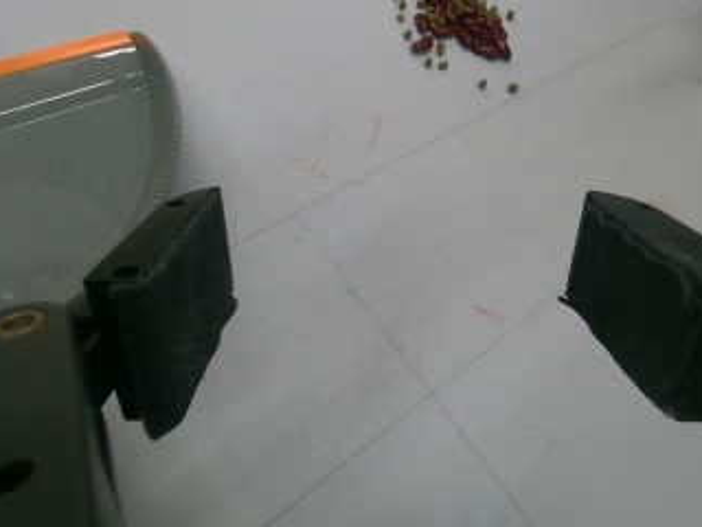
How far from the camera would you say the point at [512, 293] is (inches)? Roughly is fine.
8 in

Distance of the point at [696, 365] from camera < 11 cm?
Yes

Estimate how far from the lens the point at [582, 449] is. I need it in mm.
170 mm

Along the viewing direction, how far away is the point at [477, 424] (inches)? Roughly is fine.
7 in

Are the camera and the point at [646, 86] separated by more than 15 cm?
Yes

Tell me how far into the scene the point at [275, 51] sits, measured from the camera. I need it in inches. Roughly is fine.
10 in

